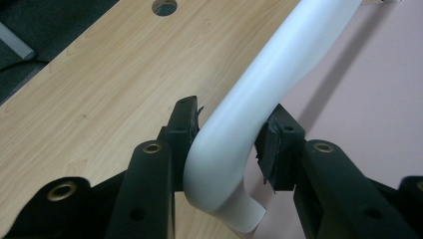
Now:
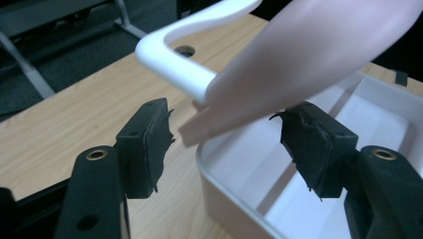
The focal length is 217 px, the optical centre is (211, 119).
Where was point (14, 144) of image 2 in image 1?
[6, 144]
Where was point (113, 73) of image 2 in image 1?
[87, 45]
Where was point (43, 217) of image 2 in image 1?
on the gripper
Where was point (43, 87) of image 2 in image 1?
[12, 40]
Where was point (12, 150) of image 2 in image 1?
[6, 151]
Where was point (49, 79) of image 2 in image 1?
[16, 29]
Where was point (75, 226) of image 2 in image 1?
on the gripper
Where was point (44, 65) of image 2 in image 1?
[5, 12]
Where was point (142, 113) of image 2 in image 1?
on the gripper
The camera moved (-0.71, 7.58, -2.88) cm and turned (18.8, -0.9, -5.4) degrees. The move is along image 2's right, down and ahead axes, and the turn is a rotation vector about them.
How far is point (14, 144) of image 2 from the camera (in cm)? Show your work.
Match in image 1: (6, 144)
Lens distortion: small
With the camera's turn undone = (6, 144) rotated by (-18.8, 0.9, 5.4) degrees = (-9, 199)
Shift in y = 199 - 144 = 55 px
Pixels from centre = 199 - 119 = 80 px
Depth = (focal length * move down - pixels from centre * move ahead) / shift = (217 * 7.58 - 80 * (-2.88)) / 55 = (1644.86 - (-230.4)) / 55 = 1875.26 / 55 = 34.1 cm
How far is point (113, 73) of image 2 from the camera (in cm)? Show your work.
Match in image 1: (87, 45)
Lens distortion: small
With the camera's turn undone = (87, 45) rotated by (-18.8, 0.9, 5.4) degrees = (103, 109)
Shift in y = 109 - 73 = 36 px
Pixels from centre = 109 - 119 = -10 px
Depth = (focal length * move down - pixels from centre * move ahead) / shift = (217 * 7.58 - (-10) * (-2.88)) / 36 = (1644.86 - 28.8) / 36 = 1616.06 / 36 = 44.9 cm
